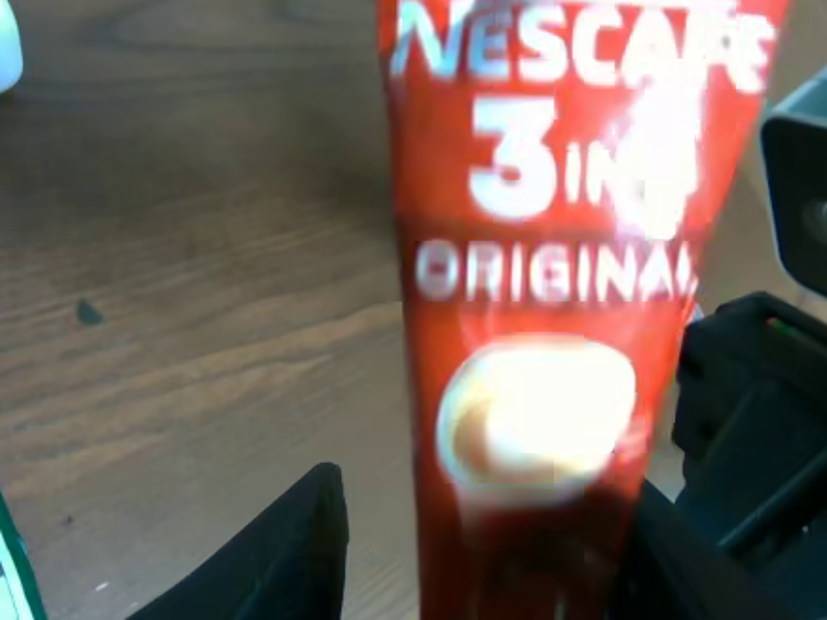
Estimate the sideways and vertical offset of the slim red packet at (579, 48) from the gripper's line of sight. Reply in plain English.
Move 1.0cm right and 6.7cm up to align with the slim red packet at (579, 48).

